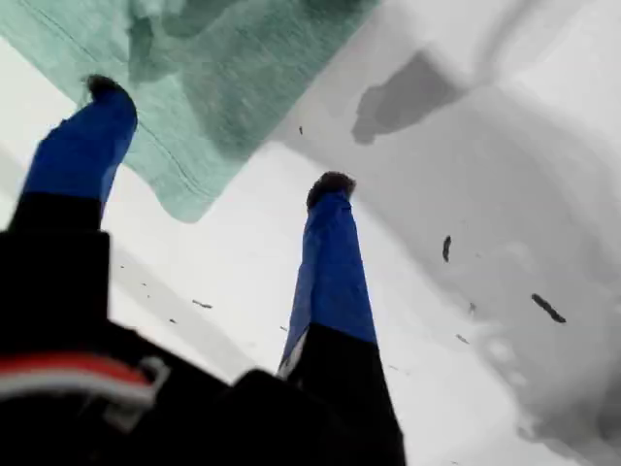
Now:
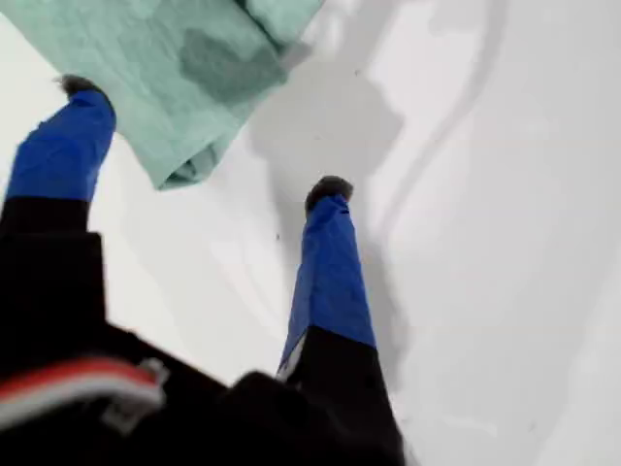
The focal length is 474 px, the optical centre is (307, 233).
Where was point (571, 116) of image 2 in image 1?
out of view
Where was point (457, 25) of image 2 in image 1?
out of view
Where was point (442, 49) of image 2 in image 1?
out of view
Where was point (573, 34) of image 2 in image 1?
out of view
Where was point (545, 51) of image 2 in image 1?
out of view
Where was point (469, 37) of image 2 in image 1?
out of view
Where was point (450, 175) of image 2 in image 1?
out of view
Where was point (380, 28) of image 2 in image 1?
out of view
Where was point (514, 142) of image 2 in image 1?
out of view
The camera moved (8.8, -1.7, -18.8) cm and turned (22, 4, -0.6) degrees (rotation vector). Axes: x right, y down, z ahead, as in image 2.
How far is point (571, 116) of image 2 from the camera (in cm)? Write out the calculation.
In image 1: out of view, so can't triangulate
Depth by eye ≈ 29.0 cm
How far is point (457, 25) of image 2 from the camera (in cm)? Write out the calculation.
In image 1: out of view, so can't triangulate
Depth by eye ≈ 28.3 cm
